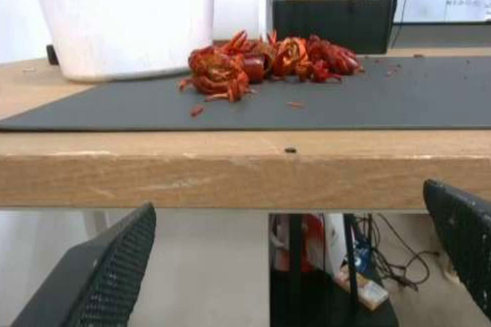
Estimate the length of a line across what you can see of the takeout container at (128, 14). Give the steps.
Actual size ≈ 19.0 cm
Opposite edges: (46, 21), (213, 8)
Size in pixels = √((213 - 46)² + (21 - 8)²) = 168 px
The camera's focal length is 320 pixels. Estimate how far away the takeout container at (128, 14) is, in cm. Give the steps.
Depth = focal length × actual size / size in pixels = 320 × 19.0 / 168 = 36.2 cm
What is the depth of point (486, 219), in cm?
8.7
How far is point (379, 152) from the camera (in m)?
0.158
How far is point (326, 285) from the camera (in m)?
1.237
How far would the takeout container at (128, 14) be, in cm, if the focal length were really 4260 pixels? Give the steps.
Depth = focal length × actual size / size in pixels = 4260 × 19.0 / 168 = 481.8 cm
